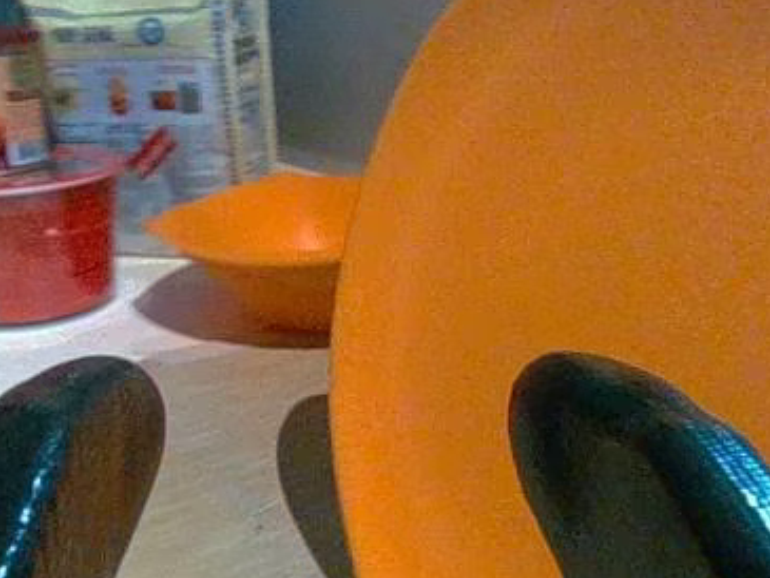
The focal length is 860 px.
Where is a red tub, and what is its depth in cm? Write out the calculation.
Location: (22, 243)
Edges: (14, 176), (39, 322)
Span in the image = sqrt((39 - 14)^2 + (322 - 176)^2) = 148 px
Physical span: about 8.6 cm
Distance from the camera = focal length * physical span / span in the image = 860 * 8.6 / 148 = 50.0 cm
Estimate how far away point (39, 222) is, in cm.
48.2
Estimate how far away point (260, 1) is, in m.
0.576
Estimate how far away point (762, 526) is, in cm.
6.4
